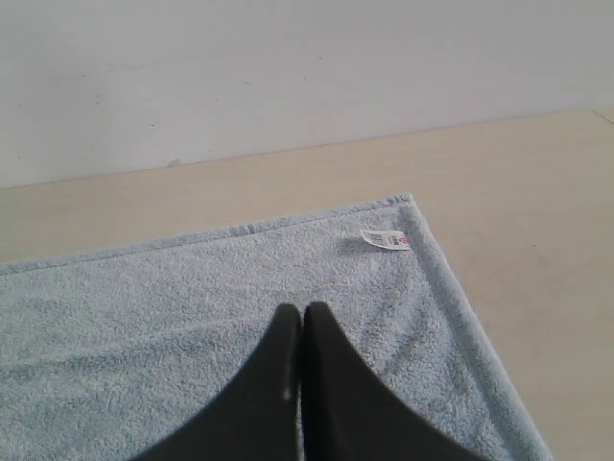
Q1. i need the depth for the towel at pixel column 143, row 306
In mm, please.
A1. 426 millimetres.

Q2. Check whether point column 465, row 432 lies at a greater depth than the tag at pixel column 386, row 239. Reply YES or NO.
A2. NO.

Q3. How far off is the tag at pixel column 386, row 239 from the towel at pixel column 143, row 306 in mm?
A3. 235 millimetres.

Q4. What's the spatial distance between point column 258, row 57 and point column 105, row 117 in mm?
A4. 236 millimetres.

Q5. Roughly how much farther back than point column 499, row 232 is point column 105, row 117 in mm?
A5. 218 millimetres.

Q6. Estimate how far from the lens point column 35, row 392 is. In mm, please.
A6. 360 millimetres.

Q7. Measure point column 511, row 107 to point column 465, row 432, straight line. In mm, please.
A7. 507 millimetres.

